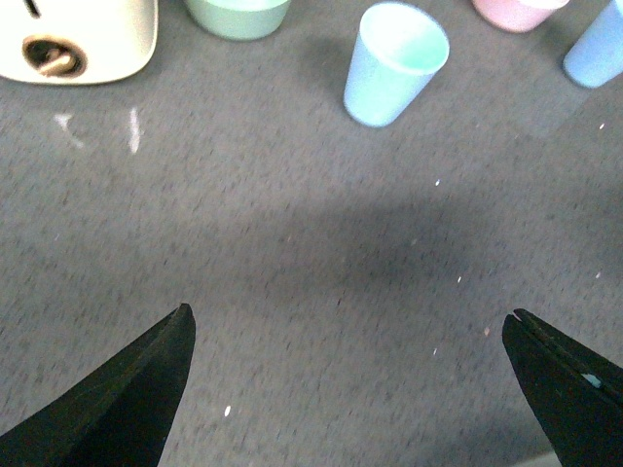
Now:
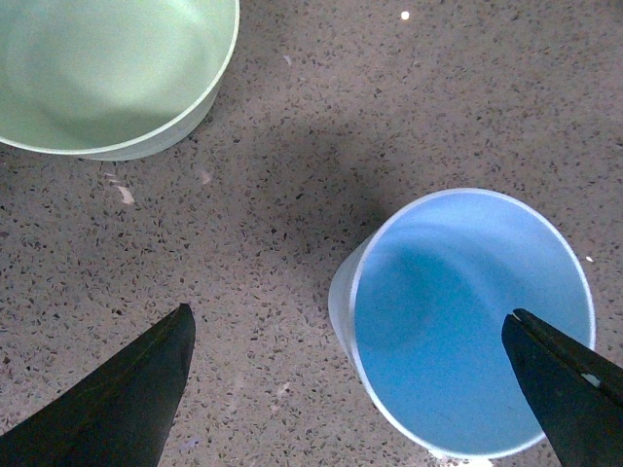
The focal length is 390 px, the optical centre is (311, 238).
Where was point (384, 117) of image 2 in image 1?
hidden
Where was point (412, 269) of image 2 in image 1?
hidden
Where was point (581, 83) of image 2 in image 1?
[457, 28]
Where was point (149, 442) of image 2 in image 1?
on the gripper
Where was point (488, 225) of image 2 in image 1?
[411, 29]
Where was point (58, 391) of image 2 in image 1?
[220, 124]
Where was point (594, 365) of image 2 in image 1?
on the gripper
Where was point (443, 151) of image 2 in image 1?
hidden
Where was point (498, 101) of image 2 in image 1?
hidden
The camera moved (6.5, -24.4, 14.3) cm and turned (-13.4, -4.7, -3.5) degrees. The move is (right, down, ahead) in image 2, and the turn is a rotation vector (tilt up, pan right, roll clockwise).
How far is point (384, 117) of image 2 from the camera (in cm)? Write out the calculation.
Same point in image 1: hidden, so can't triangulate
Depth by eye ≈ 20.7 cm
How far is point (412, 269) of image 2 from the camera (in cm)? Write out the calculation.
Same point in image 1: hidden, so can't triangulate
Depth by eye ≈ 19.6 cm
